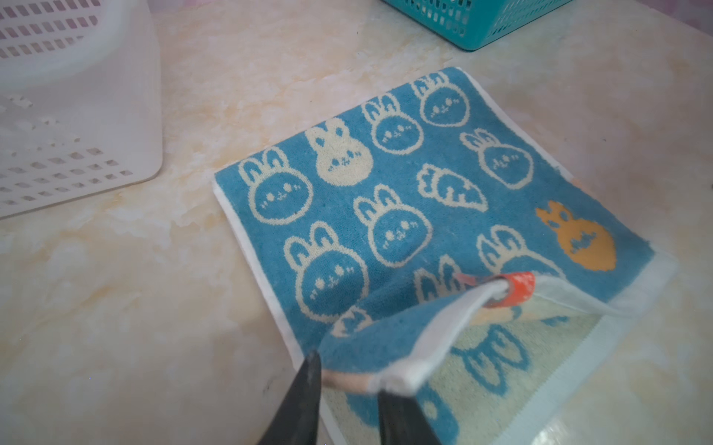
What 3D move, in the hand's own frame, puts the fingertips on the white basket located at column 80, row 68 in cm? Left by 11.8 centimetres / up by 9.5 centimetres / forward by 6.9 centimetres.
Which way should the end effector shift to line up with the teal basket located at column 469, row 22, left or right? Right.
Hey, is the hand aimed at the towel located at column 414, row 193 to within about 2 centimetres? No.
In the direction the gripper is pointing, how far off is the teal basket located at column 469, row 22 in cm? 28.6 centimetres.
